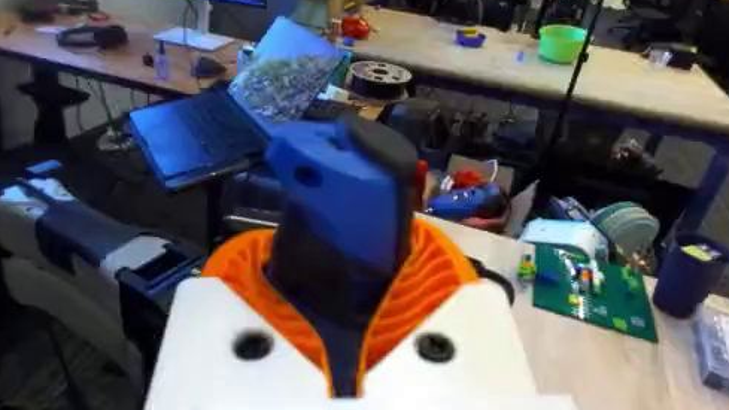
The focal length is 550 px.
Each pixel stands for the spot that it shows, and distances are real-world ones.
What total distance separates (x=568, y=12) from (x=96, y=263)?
2727mm

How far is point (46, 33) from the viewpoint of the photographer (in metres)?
1.852

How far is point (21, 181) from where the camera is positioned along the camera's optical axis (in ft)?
1.610

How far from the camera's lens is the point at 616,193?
2228mm

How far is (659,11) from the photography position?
20.963 feet

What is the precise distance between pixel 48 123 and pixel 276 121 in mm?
1172

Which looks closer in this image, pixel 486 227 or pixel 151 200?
pixel 486 227

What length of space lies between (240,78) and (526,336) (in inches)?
33.94

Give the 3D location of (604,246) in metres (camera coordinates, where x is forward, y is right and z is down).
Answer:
(0.971, 0.411, 0.071)

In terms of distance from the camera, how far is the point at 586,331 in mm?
739

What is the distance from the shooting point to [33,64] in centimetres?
166.6

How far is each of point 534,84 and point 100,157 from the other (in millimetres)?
2066

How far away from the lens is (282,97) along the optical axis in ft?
3.881

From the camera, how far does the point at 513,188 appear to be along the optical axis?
4.228 ft

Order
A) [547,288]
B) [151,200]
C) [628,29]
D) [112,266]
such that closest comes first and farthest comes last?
[112,266]
[547,288]
[151,200]
[628,29]

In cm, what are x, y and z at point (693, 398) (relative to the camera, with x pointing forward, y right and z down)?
(66.8, 38.2, 22.6)

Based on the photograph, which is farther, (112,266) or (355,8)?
(355,8)

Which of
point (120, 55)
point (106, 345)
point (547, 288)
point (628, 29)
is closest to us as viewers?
point (106, 345)

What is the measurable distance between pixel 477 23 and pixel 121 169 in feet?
6.582

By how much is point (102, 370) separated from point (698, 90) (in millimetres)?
2455

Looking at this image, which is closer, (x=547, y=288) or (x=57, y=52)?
(x=547, y=288)

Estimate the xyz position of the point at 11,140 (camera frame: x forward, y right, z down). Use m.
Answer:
(2.237, -1.517, -0.275)

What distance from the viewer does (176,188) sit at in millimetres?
930
